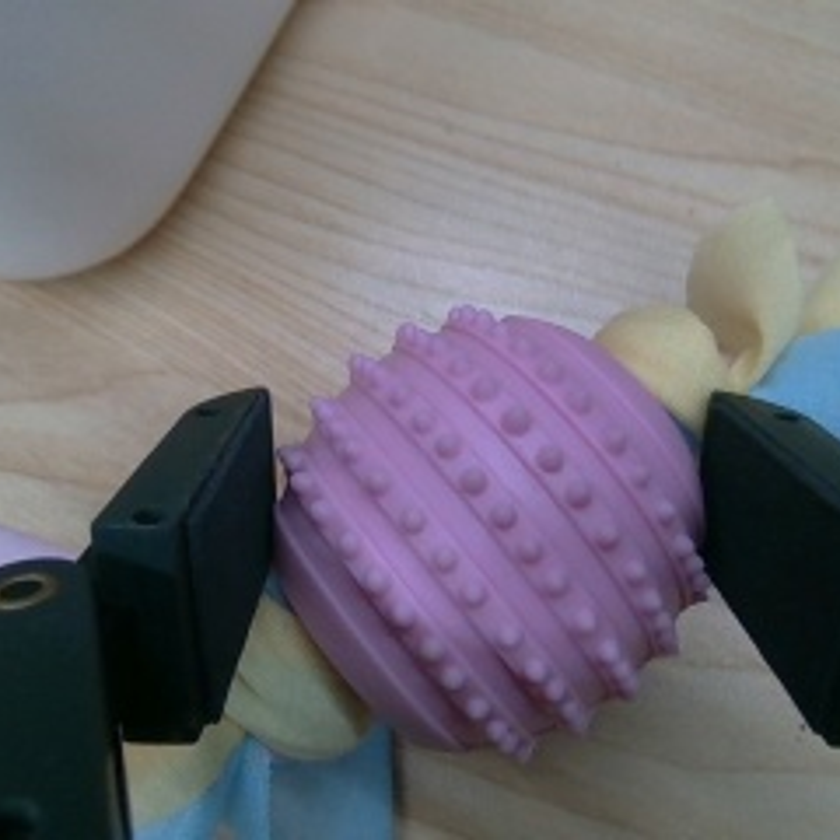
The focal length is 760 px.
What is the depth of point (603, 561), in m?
0.083
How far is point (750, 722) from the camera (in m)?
0.128
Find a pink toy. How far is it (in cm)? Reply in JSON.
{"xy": [491, 516], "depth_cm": 8.1}
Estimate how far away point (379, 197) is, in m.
0.156
